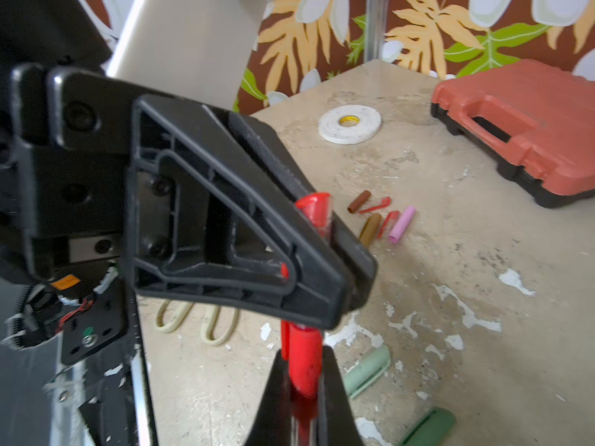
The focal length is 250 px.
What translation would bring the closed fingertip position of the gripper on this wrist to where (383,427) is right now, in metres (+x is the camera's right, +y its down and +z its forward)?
(0.074, 0.112, 0.119)

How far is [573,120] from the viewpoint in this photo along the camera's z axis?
0.329 m

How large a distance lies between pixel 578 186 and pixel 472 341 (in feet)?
0.693

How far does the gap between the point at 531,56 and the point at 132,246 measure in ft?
2.191

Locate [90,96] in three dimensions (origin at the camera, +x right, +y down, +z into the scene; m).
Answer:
(-0.057, -0.033, 0.069)

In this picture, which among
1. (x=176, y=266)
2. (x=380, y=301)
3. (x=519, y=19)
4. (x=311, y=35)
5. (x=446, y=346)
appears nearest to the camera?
(x=176, y=266)

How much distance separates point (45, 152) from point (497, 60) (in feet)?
2.276

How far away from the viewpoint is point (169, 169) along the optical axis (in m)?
0.078

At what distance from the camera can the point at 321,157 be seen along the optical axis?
17.87 inches

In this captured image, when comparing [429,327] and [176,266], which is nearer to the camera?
[176,266]

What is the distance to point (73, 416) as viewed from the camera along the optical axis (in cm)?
25.1

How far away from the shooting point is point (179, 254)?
9.1 centimetres

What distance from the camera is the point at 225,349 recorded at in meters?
0.272

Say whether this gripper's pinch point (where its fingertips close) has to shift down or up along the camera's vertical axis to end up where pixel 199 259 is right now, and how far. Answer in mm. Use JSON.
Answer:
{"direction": "up", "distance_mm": 37}

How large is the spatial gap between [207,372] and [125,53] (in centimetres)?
26.8

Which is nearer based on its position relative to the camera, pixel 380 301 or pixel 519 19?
pixel 380 301

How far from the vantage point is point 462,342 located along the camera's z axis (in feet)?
0.799

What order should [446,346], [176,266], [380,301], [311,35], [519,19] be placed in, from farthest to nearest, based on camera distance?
1. [311,35]
2. [519,19]
3. [380,301]
4. [446,346]
5. [176,266]

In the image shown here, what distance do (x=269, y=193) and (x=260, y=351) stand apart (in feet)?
0.792

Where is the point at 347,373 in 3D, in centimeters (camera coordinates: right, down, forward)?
(4.6, 13.1, 23.5)

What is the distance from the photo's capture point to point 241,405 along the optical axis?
239mm

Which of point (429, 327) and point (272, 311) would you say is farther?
point (429, 327)

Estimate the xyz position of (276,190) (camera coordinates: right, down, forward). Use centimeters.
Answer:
(-0.6, -0.8, 7.0)

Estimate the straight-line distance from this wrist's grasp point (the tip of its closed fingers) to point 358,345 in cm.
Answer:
18.5

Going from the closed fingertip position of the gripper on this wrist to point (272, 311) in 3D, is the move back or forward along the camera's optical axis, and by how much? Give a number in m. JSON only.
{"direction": "back", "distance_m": 0.025}

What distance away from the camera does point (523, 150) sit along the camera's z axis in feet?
1.044

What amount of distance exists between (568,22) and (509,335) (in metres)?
0.485
